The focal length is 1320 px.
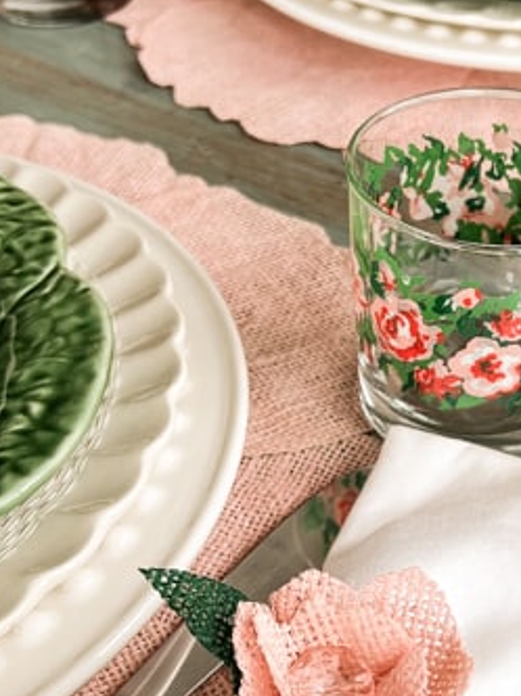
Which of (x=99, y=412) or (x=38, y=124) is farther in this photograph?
(x=38, y=124)

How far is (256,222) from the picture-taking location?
0.62 m

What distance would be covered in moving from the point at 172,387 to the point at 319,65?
1.16ft

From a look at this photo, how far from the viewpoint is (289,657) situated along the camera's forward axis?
33 centimetres

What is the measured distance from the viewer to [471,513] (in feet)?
1.39

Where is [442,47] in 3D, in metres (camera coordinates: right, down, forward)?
(0.09, -0.15, 0.68)

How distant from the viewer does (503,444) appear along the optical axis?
0.48 meters

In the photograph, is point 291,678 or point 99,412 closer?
point 291,678

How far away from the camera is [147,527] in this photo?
422 millimetres

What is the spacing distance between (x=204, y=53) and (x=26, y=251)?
0.32 metres

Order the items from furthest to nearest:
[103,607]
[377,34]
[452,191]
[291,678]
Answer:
[377,34] > [452,191] > [103,607] > [291,678]

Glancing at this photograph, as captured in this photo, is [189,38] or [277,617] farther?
[189,38]

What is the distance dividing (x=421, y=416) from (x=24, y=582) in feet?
0.55

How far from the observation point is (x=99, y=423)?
0.43 metres

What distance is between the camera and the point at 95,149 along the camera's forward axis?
685mm

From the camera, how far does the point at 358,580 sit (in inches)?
16.0

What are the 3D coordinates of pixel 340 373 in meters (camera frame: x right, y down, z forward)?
(0.03, 0.01, 0.53)

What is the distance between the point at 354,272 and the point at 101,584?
15 cm

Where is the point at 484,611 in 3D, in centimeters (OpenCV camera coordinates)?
(7, 8, 40)

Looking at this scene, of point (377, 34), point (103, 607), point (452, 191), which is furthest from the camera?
point (377, 34)

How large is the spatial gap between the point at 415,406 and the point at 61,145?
0.29 meters

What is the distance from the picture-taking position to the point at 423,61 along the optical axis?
74 cm

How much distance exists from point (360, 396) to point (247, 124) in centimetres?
24
